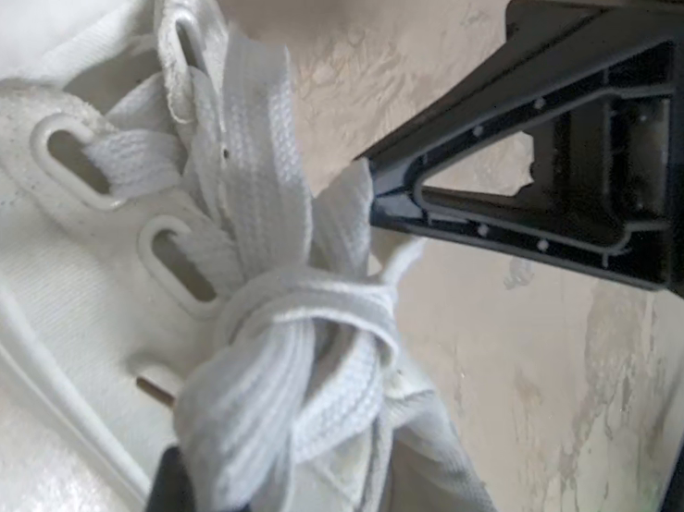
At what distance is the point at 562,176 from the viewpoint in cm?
19.3

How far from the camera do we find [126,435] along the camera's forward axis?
0.483 feet

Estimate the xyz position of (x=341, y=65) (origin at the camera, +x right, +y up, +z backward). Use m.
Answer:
(-0.002, 0.076, -0.260)

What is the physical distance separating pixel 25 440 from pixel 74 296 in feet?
0.212

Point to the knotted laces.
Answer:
[262, 129]

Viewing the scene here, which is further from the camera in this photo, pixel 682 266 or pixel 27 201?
pixel 682 266

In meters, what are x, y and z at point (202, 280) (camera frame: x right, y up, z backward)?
(-0.031, -0.005, -0.134)

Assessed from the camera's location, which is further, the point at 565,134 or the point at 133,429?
the point at 565,134

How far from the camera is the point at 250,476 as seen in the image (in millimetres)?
89

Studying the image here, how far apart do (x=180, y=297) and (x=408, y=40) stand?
0.204 meters

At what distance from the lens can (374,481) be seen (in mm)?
143

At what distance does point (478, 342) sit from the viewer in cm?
35.6

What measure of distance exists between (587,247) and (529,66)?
4.5cm

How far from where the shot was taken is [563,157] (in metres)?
0.191

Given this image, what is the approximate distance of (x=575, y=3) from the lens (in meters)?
0.190

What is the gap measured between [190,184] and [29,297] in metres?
0.042

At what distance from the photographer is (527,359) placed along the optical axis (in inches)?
15.56

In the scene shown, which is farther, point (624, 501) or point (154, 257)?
point (624, 501)
